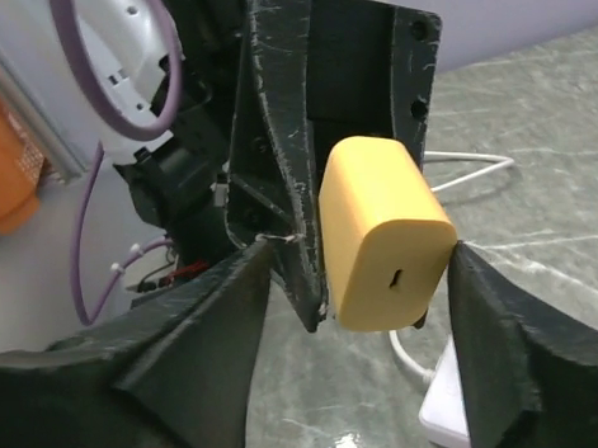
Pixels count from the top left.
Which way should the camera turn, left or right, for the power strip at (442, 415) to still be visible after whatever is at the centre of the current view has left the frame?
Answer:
Right
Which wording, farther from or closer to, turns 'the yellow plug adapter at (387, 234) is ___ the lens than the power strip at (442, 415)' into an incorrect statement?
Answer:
Farther from
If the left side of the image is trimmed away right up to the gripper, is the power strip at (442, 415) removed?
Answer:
No
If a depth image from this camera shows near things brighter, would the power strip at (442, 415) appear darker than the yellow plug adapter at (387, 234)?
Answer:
Yes
